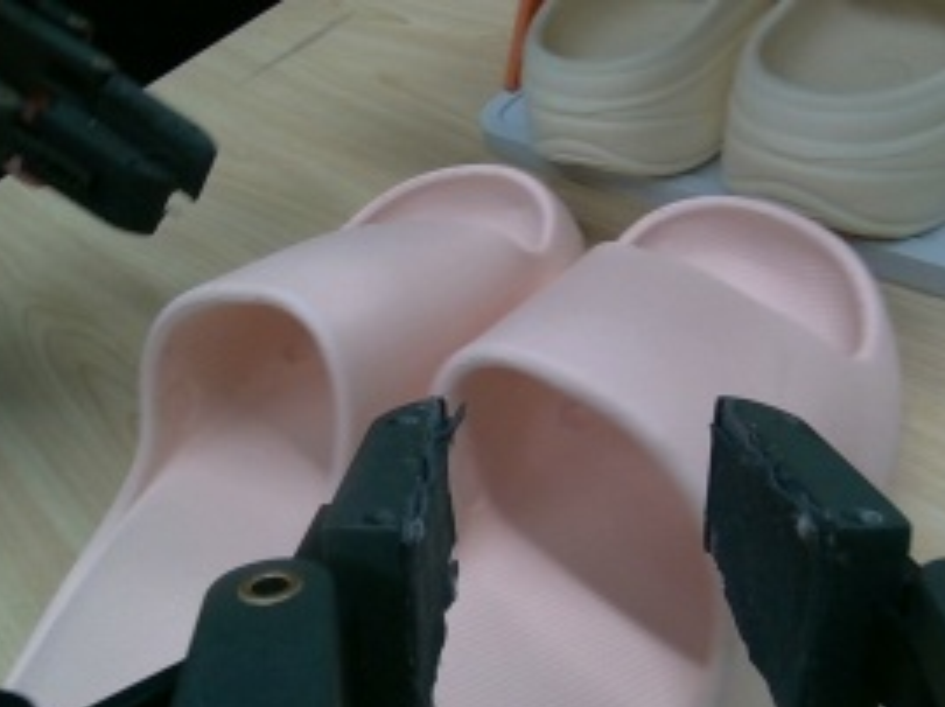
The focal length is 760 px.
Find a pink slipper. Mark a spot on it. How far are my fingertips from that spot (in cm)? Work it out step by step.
Where the fingertips would meet: pixel (580, 463), depth ≈ 11.2 cm
Pink slipper: pixel (271, 376), depth ≈ 25.6 cm
Ahead = object depth - fingertip depth = 25.6 - 11.2 = 14.4 cm
Right of the fingertips ≈ -9.3 cm
Down from the fingertips ≈ -2.1 cm
Total distance = √(ahead² + right² + down²) = √(14.4² + (-9.3)² + (-2.1)²) = 17.3 cm
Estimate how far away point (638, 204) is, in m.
0.315
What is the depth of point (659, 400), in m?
0.153
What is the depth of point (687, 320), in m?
0.179
